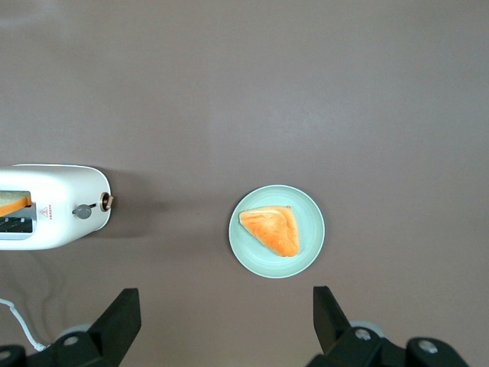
What's the actual width across the pastry plate?
I'd estimate 7.9 in.
So how far away from us is the pastry plate in this picture?
It's 24.5 in away.
So how far away from us is the toaster button in this picture?
Around 22.9 in.
